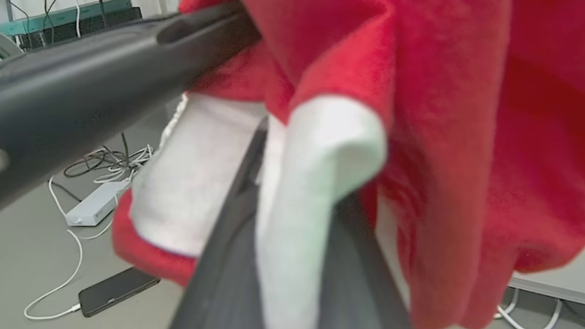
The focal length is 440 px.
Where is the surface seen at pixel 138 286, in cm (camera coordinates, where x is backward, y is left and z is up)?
(-97.0, 32.9, -25.8)

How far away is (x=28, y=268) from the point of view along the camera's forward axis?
109.6cm

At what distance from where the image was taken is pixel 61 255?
1.125 meters

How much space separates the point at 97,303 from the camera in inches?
37.12

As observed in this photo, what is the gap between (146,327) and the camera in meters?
0.872

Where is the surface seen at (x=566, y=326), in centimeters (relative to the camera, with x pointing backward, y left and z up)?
(-72.1, -43.9, -26.0)

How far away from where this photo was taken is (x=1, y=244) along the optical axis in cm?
122.0

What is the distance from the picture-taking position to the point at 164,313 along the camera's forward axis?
89.7 cm

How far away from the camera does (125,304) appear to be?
93.2 cm

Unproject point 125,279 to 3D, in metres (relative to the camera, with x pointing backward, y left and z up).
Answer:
(-0.994, 0.367, -0.250)

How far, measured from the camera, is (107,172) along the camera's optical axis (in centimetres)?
151.5

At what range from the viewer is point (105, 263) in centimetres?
106.4
